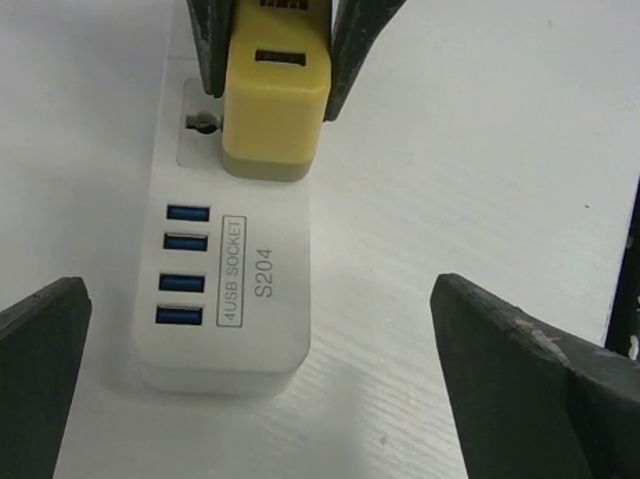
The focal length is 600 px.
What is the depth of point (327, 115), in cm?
17.2
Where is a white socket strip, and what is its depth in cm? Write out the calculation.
Position in the image: (226, 296)
Edges: (149, 189), (309, 208)
Size in the image = √((309 - 149)² + (208 - 189)²) = 161 px
Actual size ≈ 4.7 cm
Depth = focal length · actual size / size in the image = 600 · 4.7 / 161 = 17.5 cm
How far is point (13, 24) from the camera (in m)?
0.238
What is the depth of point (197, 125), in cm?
18.8
